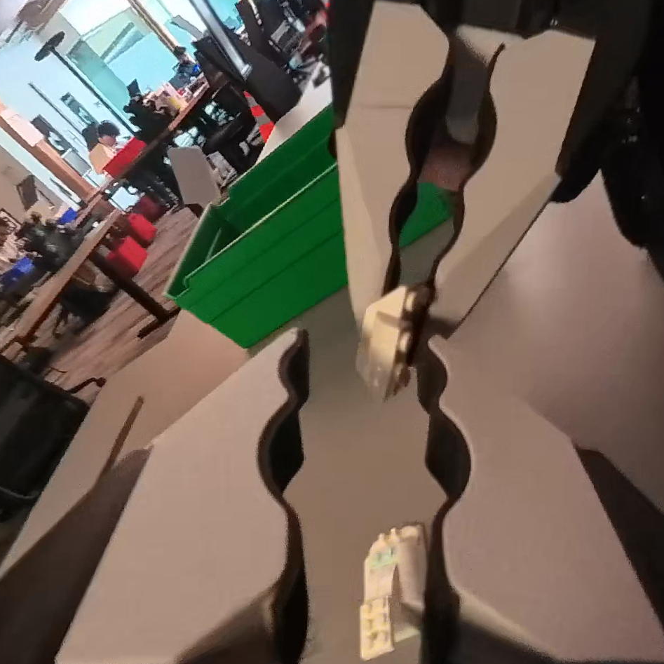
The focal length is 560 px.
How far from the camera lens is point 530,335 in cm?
34.1

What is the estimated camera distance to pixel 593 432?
10.34 inches

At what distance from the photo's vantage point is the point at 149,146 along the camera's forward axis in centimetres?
452.9

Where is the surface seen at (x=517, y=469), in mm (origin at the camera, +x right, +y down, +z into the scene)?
(30, 22, 87)

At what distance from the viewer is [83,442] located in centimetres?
78.7

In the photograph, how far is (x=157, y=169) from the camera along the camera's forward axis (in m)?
4.933

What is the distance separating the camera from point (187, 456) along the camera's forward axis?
93 millimetres

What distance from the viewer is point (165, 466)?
91 millimetres

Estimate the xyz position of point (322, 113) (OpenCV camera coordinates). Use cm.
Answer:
(-0.7, -23.7, 66.4)

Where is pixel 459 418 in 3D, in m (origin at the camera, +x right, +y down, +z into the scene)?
(0.023, 0.016, 0.100)

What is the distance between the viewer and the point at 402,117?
16.6 centimetres

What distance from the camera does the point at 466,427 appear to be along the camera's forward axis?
9.8 centimetres
